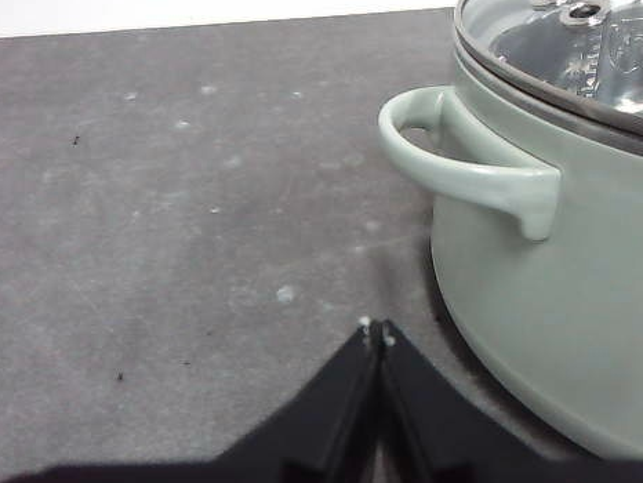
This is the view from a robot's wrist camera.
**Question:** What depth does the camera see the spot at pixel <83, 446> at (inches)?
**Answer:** approx. 10.2 inches

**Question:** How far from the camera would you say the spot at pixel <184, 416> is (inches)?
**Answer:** approx. 10.4 inches

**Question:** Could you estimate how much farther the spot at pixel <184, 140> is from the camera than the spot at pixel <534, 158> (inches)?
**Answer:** approx. 11.8 inches

